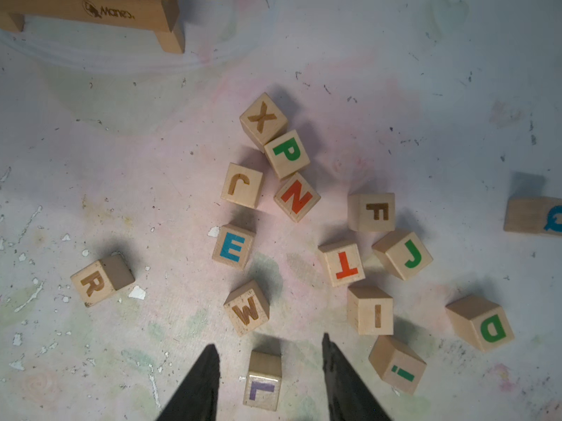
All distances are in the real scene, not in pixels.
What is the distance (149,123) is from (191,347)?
0.683 feet

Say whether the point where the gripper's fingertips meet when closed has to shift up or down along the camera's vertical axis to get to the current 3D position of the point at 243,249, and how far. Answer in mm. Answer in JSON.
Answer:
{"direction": "up", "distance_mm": 22}

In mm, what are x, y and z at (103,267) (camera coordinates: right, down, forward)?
(-153, 46, 192)

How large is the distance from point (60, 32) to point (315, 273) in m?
0.329

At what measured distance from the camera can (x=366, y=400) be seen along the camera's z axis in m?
0.065

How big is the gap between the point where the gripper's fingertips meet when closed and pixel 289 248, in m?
0.138

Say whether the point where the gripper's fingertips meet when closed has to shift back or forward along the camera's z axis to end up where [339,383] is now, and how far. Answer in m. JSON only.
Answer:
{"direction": "back", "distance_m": 0.021}

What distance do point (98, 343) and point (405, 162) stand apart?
34.2 cm

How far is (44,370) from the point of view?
217 mm

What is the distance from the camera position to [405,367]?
205mm

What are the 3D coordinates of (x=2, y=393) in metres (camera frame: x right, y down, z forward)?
(-0.281, 0.172, 0.214)

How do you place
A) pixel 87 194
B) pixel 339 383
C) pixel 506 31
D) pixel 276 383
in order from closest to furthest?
pixel 339 383 → pixel 276 383 → pixel 87 194 → pixel 506 31

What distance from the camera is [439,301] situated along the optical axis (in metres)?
0.238

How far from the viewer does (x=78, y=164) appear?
219 millimetres

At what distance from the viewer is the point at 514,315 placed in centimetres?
24.2

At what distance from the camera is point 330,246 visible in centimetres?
21.7

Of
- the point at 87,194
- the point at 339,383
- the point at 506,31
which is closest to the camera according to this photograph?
the point at 339,383

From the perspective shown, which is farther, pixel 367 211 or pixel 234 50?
pixel 234 50

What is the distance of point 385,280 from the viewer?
235 mm

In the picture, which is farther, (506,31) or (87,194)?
(506,31)

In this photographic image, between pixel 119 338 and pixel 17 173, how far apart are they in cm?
18.2

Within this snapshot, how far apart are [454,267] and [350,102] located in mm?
178

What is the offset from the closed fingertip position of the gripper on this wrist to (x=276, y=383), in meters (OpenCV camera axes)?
(0.002, 0.085, 0.106)

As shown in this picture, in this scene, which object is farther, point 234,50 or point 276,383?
point 234,50

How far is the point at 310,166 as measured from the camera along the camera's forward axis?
23.1cm

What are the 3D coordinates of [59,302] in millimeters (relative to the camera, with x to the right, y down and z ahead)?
(-221, 86, 218)

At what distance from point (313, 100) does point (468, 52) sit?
5.88 inches
